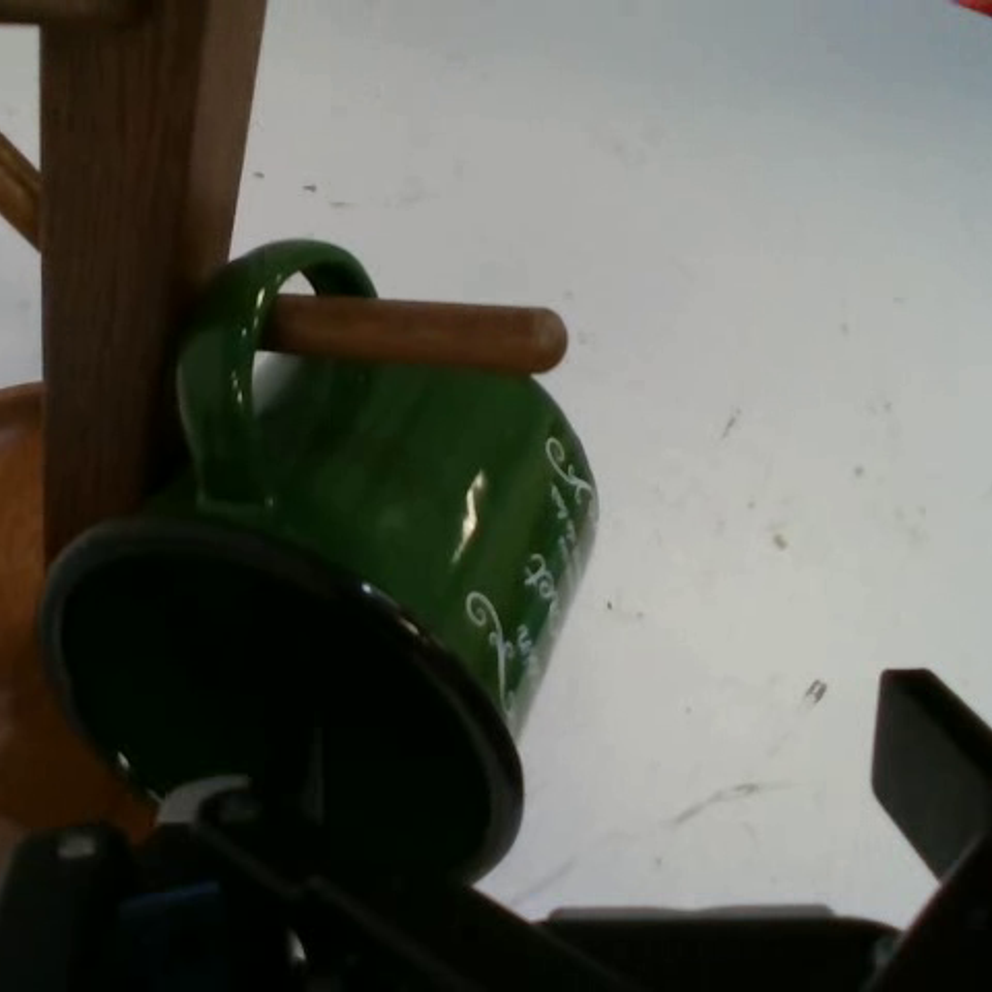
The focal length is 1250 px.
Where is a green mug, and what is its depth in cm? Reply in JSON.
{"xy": [348, 587], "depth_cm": 18.7}
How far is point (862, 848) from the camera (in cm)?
33.6
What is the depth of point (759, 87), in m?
0.54
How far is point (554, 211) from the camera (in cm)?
46.5
